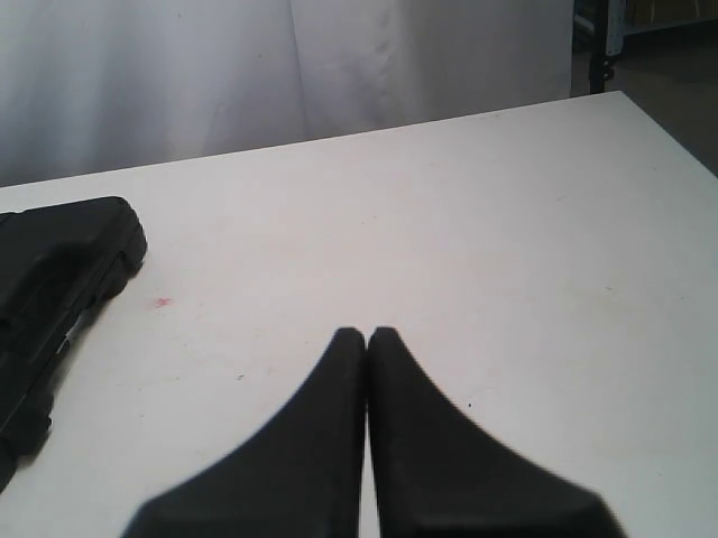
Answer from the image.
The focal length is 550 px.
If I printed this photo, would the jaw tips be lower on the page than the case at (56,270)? yes
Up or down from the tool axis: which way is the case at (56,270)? down
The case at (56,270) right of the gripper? no
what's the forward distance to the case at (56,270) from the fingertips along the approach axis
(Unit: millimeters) 316 mm
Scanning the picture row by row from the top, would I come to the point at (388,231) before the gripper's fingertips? yes
